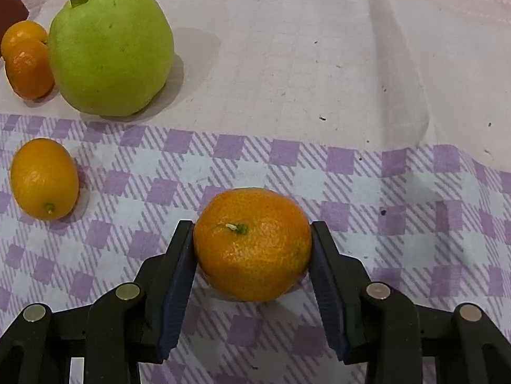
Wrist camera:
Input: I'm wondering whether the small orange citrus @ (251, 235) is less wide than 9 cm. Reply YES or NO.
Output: YES.
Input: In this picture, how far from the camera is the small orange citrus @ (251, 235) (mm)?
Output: I'd estimate 100 mm.
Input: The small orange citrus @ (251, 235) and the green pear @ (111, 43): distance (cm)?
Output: Somewhere around 9.5 cm.
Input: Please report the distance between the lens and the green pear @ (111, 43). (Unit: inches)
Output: That's 4.8 in.
